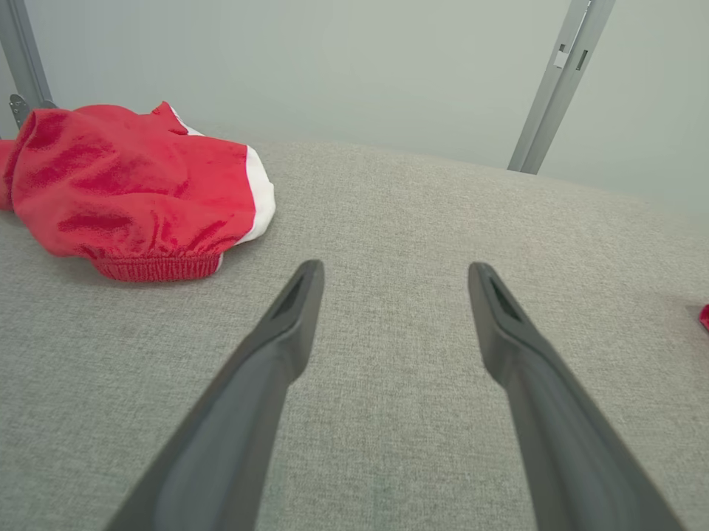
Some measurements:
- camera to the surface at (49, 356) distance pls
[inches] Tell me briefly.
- The distance between the lens and the surface at (49, 356) is 7.3 inches.
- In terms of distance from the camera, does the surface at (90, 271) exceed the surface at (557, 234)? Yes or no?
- No.
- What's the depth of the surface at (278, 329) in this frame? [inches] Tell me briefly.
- In camera coordinates, the surface at (278, 329) has a depth of 3.2 inches.
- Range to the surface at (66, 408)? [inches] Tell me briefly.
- In this image, the depth of the surface at (66, 408) is roughly 6.7 inches.
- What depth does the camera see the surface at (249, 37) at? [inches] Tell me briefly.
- The z-distance from the camera to the surface at (249, 37) is 25.1 inches.
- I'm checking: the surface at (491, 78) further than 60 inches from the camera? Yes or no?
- No.
